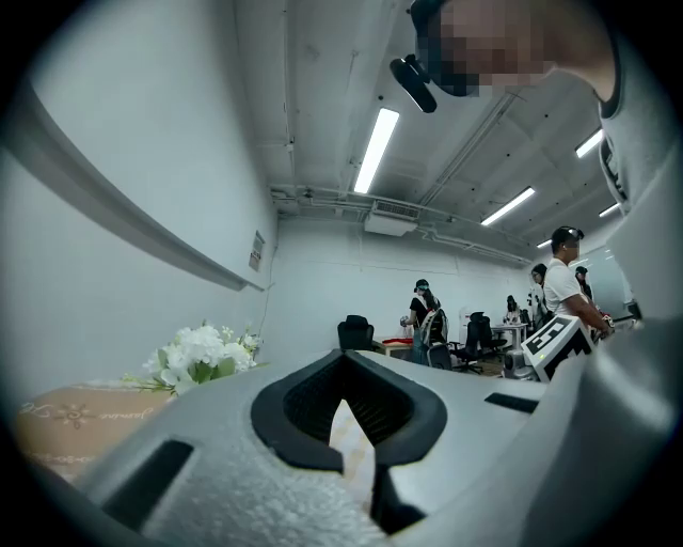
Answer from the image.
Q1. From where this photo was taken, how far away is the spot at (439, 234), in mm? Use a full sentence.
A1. The spot at (439, 234) has a depth from the camera of 3025 mm.

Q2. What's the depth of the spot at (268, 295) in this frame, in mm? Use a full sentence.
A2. Seen from the camera, the spot at (268, 295) lies at a depth of 2658 mm.

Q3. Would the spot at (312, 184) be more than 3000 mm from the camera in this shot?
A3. nope

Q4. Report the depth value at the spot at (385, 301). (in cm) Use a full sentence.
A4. The spot at (385, 301) has a depth from the camera of 300.2 cm.

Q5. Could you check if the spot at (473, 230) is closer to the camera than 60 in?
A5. nope

